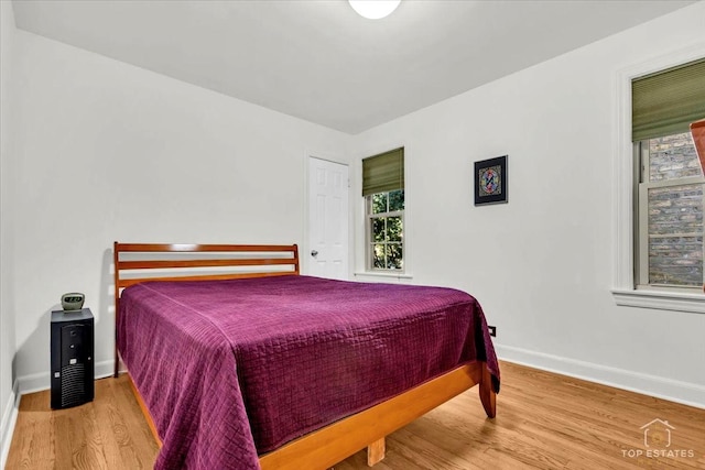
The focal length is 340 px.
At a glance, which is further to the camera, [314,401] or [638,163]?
[638,163]

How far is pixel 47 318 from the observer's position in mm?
2453

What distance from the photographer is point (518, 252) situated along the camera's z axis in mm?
2969

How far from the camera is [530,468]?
4.86 ft

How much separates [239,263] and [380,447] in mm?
2363

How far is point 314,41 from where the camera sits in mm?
2543

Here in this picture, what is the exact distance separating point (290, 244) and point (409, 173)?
5.16 ft

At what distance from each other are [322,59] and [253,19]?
66 centimetres

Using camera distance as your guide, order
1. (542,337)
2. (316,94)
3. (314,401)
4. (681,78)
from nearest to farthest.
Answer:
1. (314,401)
2. (681,78)
3. (542,337)
4. (316,94)

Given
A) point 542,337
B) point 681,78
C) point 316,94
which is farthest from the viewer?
point 316,94

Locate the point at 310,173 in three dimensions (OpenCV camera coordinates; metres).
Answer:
(-0.51, -0.75, 4.16)

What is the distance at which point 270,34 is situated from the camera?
246 centimetres

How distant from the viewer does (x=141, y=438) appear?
5.66ft

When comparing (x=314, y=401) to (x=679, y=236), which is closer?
(x=314, y=401)

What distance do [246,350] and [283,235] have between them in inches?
114

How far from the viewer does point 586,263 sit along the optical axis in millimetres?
2574

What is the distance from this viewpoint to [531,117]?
2.91 metres

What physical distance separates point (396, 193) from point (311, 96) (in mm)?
1491

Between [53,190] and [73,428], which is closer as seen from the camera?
[73,428]

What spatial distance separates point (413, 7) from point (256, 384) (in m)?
2.31

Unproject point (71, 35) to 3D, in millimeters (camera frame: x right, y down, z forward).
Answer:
(-2026, -1435, 2471)

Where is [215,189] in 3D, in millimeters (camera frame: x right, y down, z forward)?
(-1325, -436, 3316)

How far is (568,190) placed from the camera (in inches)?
105
